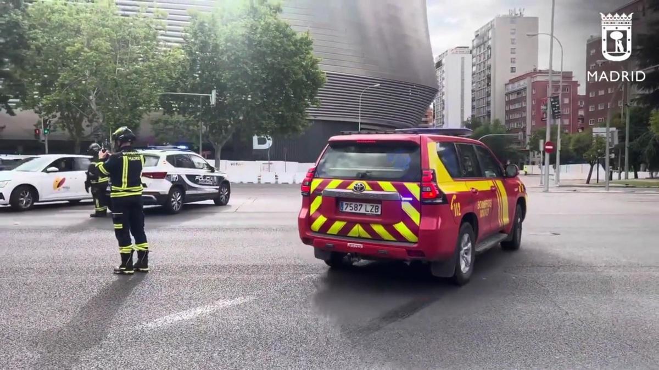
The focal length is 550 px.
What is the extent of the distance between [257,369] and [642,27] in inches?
2880

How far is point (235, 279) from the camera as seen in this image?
20.9 feet

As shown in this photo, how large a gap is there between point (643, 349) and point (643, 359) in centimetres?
23

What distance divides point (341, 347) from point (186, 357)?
45.3 inches

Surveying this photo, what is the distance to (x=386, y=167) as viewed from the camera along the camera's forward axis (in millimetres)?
5918

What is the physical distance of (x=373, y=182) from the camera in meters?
5.84

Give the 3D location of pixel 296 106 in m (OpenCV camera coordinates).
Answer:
(-2.23, -5.35, 37.25)

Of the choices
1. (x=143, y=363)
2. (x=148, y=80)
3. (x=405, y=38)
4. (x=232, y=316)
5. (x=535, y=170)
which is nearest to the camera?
(x=143, y=363)

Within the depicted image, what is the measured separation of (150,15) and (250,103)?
10670 millimetres

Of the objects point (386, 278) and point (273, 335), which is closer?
point (273, 335)

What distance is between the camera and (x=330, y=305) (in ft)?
17.5

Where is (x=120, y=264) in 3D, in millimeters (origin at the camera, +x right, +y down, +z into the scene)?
(-2684, 1023, 7023)

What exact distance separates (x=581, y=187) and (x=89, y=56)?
29.1m

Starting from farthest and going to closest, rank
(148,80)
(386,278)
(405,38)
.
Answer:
1. (405,38)
2. (148,80)
3. (386,278)

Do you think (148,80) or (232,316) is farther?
(148,80)

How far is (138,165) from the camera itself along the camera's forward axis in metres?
6.75

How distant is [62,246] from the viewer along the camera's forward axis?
846 centimetres

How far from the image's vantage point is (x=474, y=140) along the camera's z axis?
7.36 meters

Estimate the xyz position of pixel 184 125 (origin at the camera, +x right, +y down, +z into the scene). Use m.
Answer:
(-10.15, -4.16, 38.34)

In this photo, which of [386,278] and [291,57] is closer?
[386,278]

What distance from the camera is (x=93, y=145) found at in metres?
12.4

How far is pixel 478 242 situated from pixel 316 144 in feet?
161

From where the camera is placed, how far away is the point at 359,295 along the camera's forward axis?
18.9 ft
